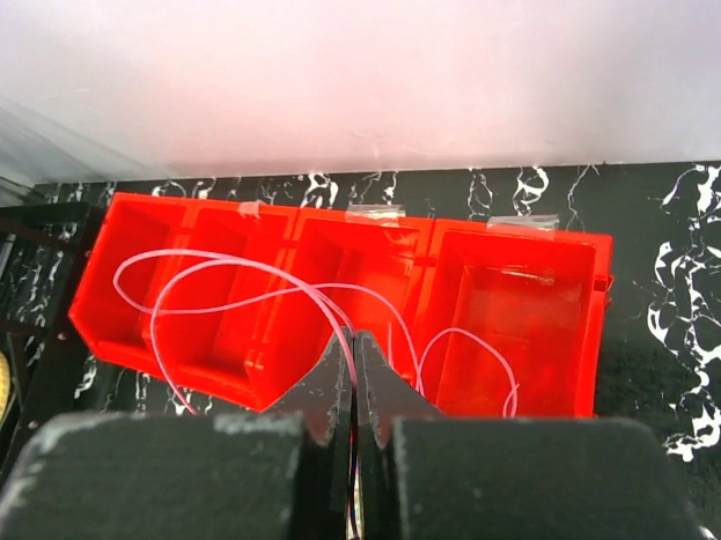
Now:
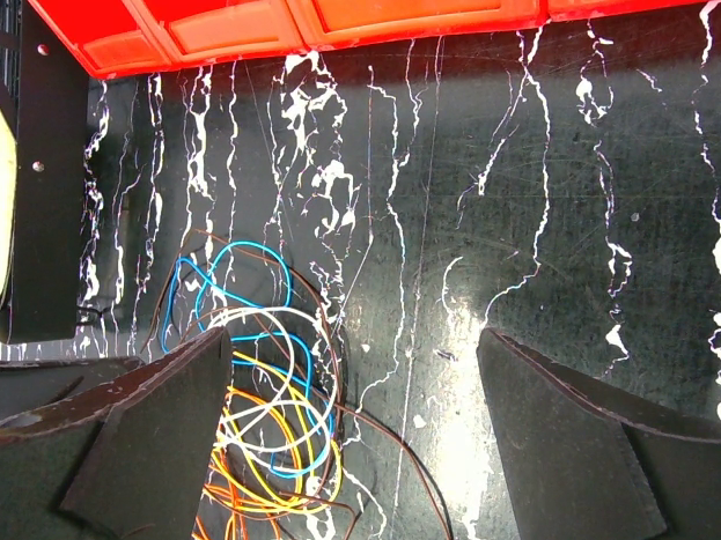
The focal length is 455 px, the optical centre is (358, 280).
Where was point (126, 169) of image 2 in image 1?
hidden
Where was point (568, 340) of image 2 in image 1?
out of view
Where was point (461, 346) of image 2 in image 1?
out of view
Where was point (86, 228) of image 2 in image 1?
hidden
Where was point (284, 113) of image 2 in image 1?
hidden
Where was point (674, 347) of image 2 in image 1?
out of view
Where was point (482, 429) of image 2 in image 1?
out of view
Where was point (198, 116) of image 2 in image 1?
[178, 406]
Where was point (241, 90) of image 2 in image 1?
[216, 402]
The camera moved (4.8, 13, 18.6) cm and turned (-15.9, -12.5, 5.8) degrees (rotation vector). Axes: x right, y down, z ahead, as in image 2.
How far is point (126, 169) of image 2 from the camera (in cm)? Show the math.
Match in image 1: hidden, so can't triangulate
Depth by eye ≈ 39.8 cm
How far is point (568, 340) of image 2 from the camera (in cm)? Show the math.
Match in image 1: out of view, so can't triangulate
Depth by eye ≈ 19.3 cm
